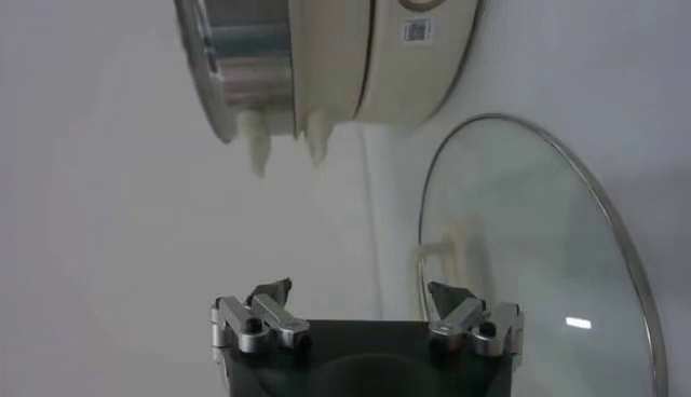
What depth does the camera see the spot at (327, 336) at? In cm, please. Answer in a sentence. From the viewpoint of this photo, the spot at (327, 336) is 16.5 centimetres away.
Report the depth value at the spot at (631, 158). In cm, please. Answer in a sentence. From the viewpoint of this photo, the spot at (631, 158) is 18.4 centimetres away.
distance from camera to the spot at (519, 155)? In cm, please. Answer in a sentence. The depth at the spot at (519, 155) is 26.6 centimetres.
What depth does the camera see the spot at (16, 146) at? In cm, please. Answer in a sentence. From the viewpoint of this photo, the spot at (16, 146) is 61.0 centimetres away.
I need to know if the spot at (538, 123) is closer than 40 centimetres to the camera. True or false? True.
